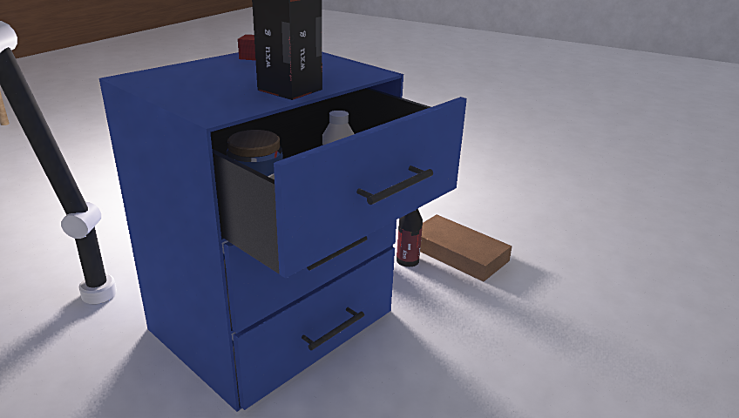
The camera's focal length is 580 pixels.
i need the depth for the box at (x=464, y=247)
136.7 centimetres
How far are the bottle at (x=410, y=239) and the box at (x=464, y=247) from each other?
13.7 centimetres
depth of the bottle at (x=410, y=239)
133.0 centimetres
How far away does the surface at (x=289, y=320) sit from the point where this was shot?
97.1 centimetres
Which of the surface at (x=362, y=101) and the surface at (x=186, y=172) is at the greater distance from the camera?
The surface at (x=362, y=101)
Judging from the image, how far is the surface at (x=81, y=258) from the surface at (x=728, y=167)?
197.3 centimetres
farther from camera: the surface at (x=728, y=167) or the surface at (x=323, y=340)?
The surface at (x=728, y=167)
